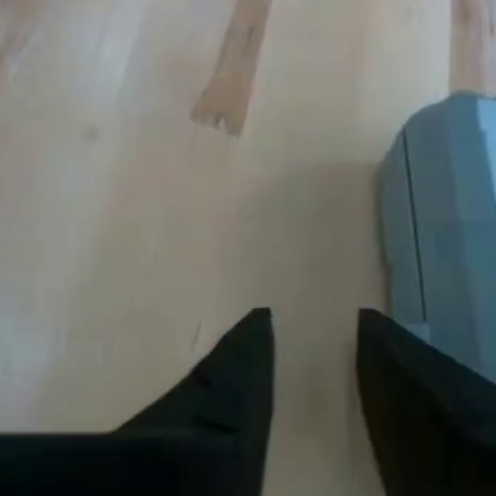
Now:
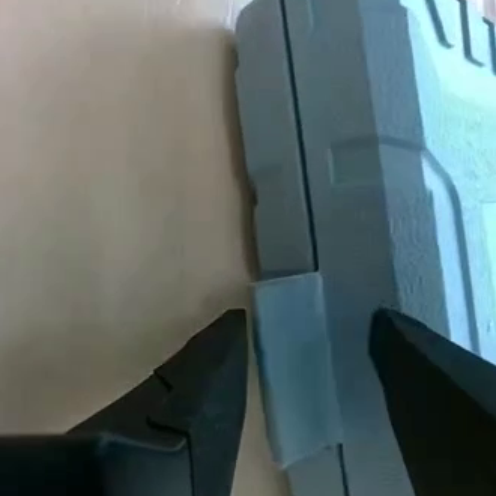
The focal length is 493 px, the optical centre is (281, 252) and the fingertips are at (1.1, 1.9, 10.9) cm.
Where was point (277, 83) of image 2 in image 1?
[402, 191]
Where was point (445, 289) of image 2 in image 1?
out of view
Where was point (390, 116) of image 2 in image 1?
[470, 208]
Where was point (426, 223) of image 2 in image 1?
out of view
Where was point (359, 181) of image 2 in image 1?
[451, 253]
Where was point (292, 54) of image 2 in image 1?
[410, 170]
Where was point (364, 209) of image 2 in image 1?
[454, 273]
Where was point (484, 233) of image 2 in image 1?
out of view
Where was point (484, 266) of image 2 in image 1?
out of view
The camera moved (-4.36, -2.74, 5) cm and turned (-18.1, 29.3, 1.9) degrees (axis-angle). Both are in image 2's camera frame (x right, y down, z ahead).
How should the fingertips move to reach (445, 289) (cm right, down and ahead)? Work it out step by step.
In image 1: out of view, so can't triangulate
Depth ≈ 10.7 cm
Right of the camera = (x - centre x) × depth / focal length = (445 - 281) × 10.7 / 493 = 3.6 cm
Down from the camera = (y - centre y) × depth / focal length = (289 - 252) × 10.7 / 493 = 0.8 cm
From the fingertips = (right, down, depth) - fingertips = (3.6, 0.8, 10.7) - (1.1, 1.9, 10.9) = (2.5, -1.1, -0.2) cm
Between the fingers? maybe
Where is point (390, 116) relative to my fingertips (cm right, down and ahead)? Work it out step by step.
In image 1: (470, 208)
Lens distortion: small
With the camera's turn undone = (470, 208) rotated by (18.1, -29.3, -1.9) degrees = (207, 43)
Shift in x = 207 - 390 = -183 px
Pixels from centre = 207 - 281 = -74 px
Depth = (focal length × move right - pixels from centre × move ahead) / shift = (493 × (-4.36) - (-74) × 5) / (-183) = (-2149.48 - (-370)) / (-183) = -1779.48 / (-183) = 9.7 cm
Right of the camera = (x - centre x) × depth / focal length = (390 - 281) × 9.7 / 493 = 2.1 cm
Down from the camera = (y - centre y) × depth / focal length = (116 - 252) × 9.7 / 493 = -2.7 cm
From the fingertips = (right, down, depth) - fingertips = (2.1, -2.7, 9.7) - (1.1, 1.9, 10.9) = (1.0, -4.6, -1.2) cm
Between the fingers? no
